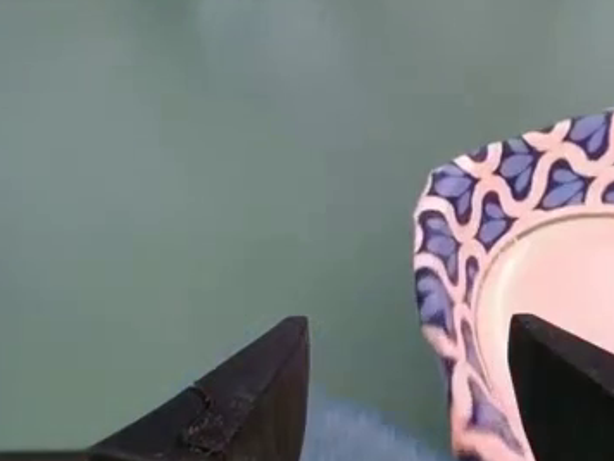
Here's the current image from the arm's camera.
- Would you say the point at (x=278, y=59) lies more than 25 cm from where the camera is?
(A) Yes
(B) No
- (A) Yes
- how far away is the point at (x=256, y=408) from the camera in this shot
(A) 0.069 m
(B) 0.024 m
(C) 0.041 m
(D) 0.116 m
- (A) 0.069 m
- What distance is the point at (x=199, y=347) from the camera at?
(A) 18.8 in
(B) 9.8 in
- (B) 9.8 in
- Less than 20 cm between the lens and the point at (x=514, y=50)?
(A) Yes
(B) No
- (B) No
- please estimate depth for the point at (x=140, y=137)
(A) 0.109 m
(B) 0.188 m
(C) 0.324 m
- (C) 0.324 m
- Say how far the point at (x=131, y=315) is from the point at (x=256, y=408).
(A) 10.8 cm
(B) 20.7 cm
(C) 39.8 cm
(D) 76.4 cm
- (B) 20.7 cm
